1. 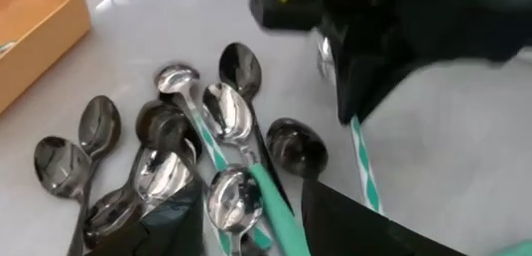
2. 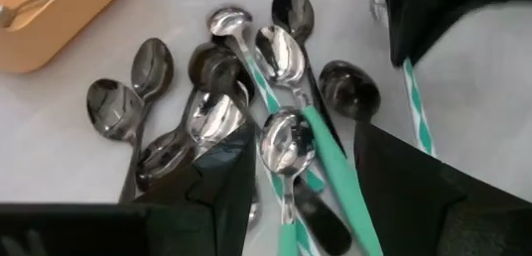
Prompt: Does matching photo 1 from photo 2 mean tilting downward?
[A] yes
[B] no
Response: [B] no

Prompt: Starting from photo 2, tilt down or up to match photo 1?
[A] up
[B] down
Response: [A] up

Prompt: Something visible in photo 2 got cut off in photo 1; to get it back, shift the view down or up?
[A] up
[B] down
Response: [B] down

